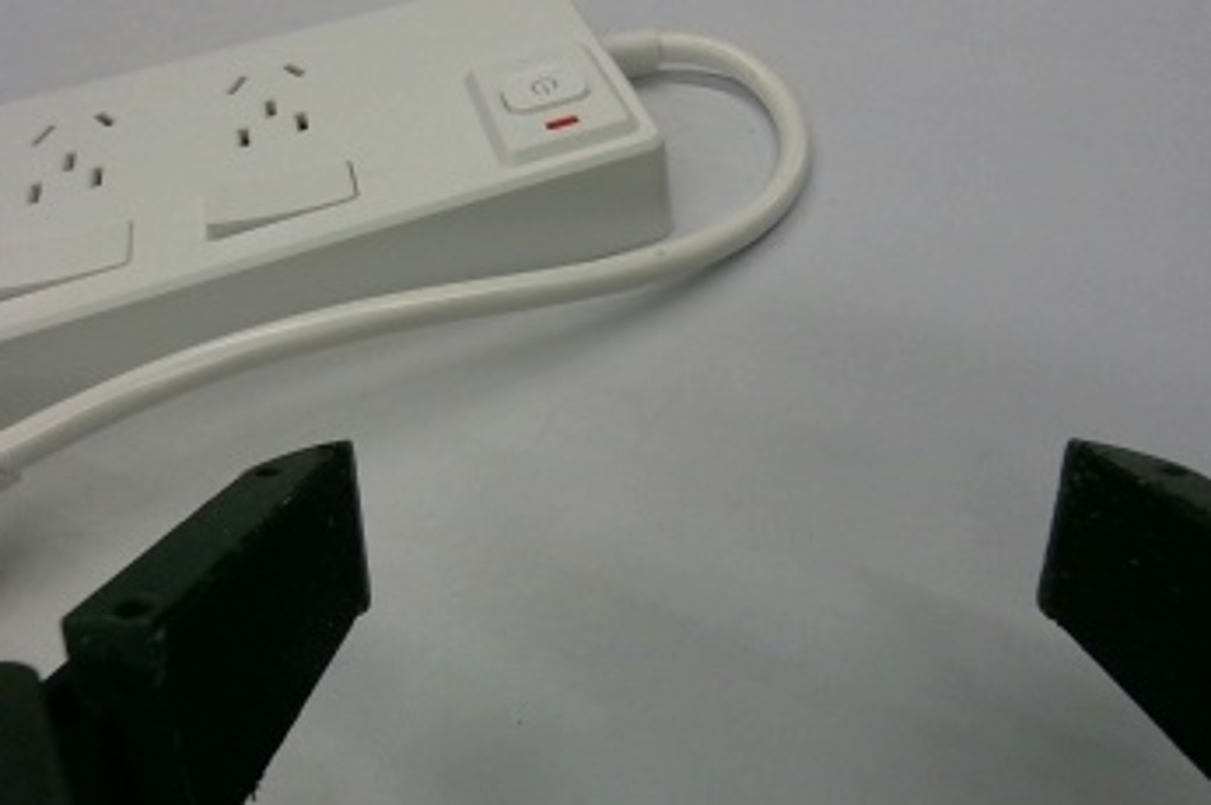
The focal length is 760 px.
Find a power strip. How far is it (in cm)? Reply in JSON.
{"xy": [407, 148], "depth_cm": 15.7}
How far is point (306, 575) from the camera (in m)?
0.077
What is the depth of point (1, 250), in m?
0.145
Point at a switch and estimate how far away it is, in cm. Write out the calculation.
Pixel: (243, 204)
Opposite edges: (203, 216), (352, 178)
Size in the image = sqrt((352 - 203)^2 + (216 - 178)^2) = 154 px
Real size: about 2.9 cm
Distance = focal length * real size / size in the image = 760 * 2.9 / 154 = 14.3 cm
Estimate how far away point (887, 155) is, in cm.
18.0
